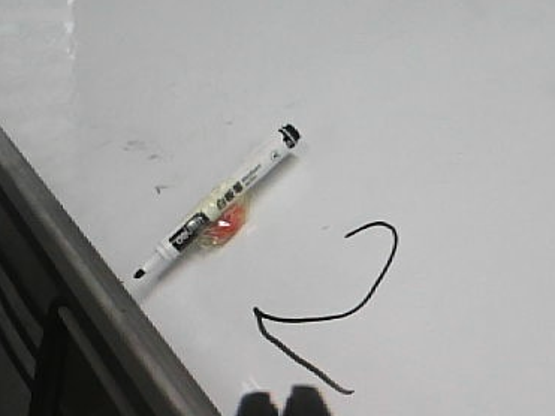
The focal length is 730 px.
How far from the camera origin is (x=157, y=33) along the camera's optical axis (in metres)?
0.646

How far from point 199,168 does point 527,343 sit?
265 mm

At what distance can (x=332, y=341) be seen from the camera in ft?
1.284

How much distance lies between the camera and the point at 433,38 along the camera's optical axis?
499 mm

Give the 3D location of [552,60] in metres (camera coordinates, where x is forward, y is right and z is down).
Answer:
(0.443, 0.165, -0.088)

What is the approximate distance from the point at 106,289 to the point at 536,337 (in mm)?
280

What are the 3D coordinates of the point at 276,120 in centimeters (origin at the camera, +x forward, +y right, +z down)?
(51.8, -0.1, -6.1)

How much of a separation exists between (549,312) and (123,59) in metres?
0.436

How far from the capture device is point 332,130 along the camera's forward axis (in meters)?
0.487

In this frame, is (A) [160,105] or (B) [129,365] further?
(A) [160,105]

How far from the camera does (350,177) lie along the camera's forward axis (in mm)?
457

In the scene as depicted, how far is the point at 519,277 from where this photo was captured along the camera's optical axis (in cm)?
36.7

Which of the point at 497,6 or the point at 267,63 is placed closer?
the point at 497,6

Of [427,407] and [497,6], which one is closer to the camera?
[427,407]

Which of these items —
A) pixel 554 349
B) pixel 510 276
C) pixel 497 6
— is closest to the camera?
pixel 554 349

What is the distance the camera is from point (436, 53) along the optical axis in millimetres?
489

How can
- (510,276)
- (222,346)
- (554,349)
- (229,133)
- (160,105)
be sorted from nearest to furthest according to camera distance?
(554,349) < (510,276) < (222,346) < (229,133) < (160,105)

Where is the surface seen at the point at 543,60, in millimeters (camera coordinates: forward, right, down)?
(446, 160, -88)

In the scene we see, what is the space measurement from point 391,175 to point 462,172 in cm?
4.4

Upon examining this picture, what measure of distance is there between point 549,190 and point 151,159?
0.289 m

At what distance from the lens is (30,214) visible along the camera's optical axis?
1.909ft

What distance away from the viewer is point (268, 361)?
0.402m

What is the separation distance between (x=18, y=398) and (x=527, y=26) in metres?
0.577
